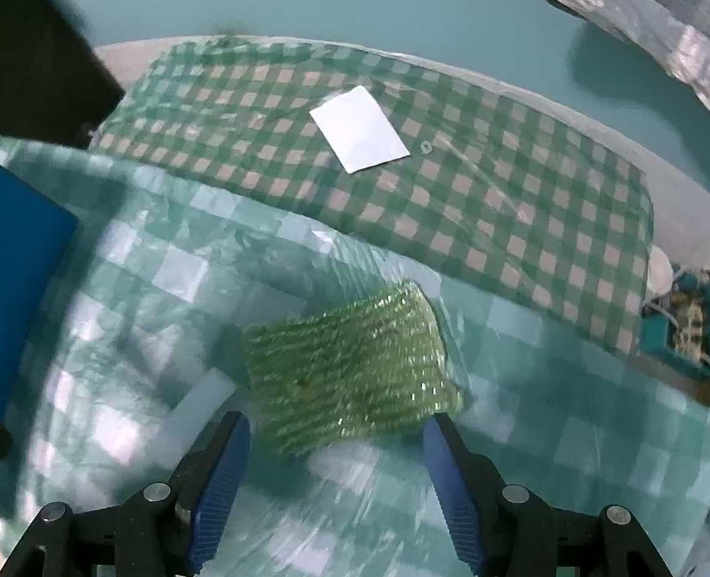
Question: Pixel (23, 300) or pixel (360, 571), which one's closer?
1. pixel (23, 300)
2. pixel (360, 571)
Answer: 2.

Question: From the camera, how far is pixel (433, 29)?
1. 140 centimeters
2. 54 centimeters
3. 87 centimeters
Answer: 2.

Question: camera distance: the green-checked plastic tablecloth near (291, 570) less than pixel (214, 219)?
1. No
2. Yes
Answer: 2.

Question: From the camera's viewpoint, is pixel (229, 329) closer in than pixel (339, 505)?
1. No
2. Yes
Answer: 1.

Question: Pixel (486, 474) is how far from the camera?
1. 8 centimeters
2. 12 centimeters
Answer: 1.

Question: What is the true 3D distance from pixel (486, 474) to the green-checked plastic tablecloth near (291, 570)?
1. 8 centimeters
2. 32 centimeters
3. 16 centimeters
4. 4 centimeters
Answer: 3.

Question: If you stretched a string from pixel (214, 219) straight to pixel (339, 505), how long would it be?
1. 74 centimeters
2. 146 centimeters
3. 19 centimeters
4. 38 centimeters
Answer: 3.

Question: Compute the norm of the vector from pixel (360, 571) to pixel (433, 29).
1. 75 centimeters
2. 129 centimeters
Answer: 1.

